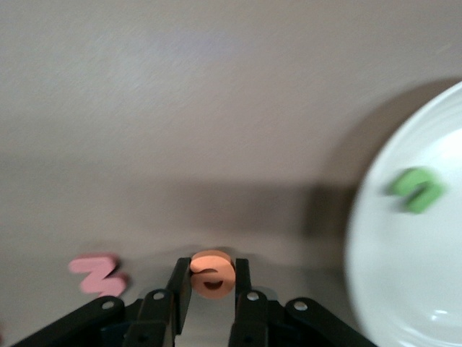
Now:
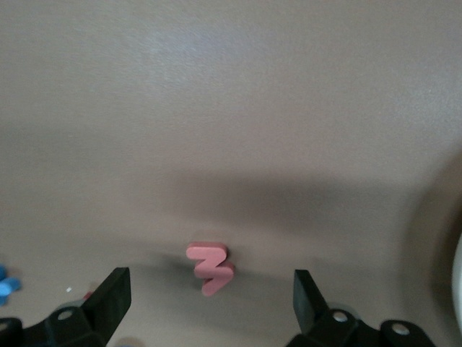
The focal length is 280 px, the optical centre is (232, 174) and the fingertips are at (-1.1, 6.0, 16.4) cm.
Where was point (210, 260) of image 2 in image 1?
[96, 272]
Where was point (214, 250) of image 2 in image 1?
[99, 261]
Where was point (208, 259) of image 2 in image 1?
[95, 271]
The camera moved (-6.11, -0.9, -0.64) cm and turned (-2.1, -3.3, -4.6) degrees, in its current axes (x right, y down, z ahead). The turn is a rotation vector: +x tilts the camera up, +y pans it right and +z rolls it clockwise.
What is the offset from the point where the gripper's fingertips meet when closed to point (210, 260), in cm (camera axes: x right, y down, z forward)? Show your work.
Match in image 1: (96, 272)
Lens distortion: small
Corrected for the turn = (96, 272) rotated by (2.1, 3.3, 4.6) degrees = (110, 248)
Parallax in x = 110 - 210 = -100 px
Pixels from centre = 110 - 232 = -122 px
Depth = (focal length · move right - pixels from centre · move ahead) / parallax = (280 · (-6.11) - (-122) · (-0.64)) / (-100) = (-1710.8 - 78.08) / (-100) = -1788.88 / (-100) = 17.9 cm
Right of the camera = (x - centre x) · depth / focal length = (210 - 232) · 17.9 / 280 = -1.4 cm
Down from the camera = (y - centre y) · depth / focal length = (260 - 174) · 17.9 / 280 = 5.5 cm
From the fingertips = (right, down, depth) - fingertips = (-1.4, 5.5, 17.9) - (-1.1, 6.0, 16.4) = (-0.3, -0.5, 1.5) cm
Would closing now pinch that exact spot? no
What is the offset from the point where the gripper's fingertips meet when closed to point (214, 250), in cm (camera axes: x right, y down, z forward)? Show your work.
Match in image 1: (99, 261)
Lens distortion: small
Corrected for the turn = (99, 261) rotated by (2.1, 3.3, 4.6) degrees = (114, 238)
Parallax in x = 114 - 214 = -100 px
Pixels from centre = 114 - 232 = -118 px
Depth = (focal length · move right - pixels from centre · move ahead) / parallax = (280 · (-6.11) - (-118) · (-0.64)) / (-100) = (-1710.8 - 75.52) / (-100) = -1786.32 / (-100) = 17.9 cm
Right of the camera = (x - centre x) · depth / focal length = (214 - 232) · 17.9 / 280 = -1.2 cm
Down from the camera = (y - centre y) · depth / focal length = (250 - 174) · 17.9 / 280 = 4.9 cm
From the fingertips = (right, down, depth) - fingertips = (-1.2, 4.9, 17.9) - (-1.1, 6.0, 16.4) = (-0.1, -1.1, 1.5) cm
Would closing now pinch that exact spot? no
